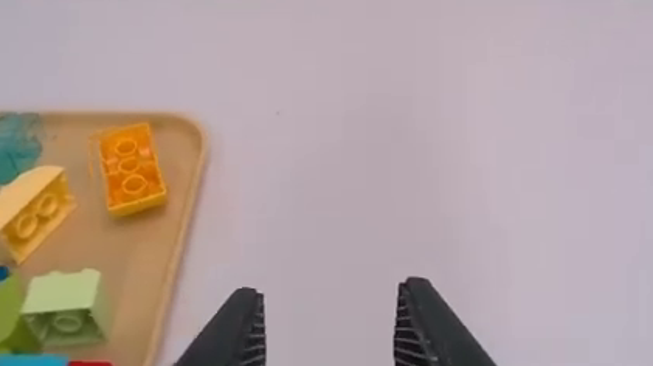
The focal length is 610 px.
Say whether the pale yellow brick at (27, 211) is less than 40 cm from the pincer tips. True or false?
True.
Does aligning the hand with the pale green brick at (65, 304) involve moving right? True or false?
False.
Would the gripper still be short of the pale green brick at (65, 304) after advancing 24 cm in the direction it points? True or false?
False.
If I wanted my jaws lined up with the orange-yellow brick at (132, 168), how far would I slide sideways? Roughly is fine.
11 cm to the left.
For this image, determine the depth of the orange-yellow brick at (132, 168). Roughly is fine.
Approximately 35 cm.
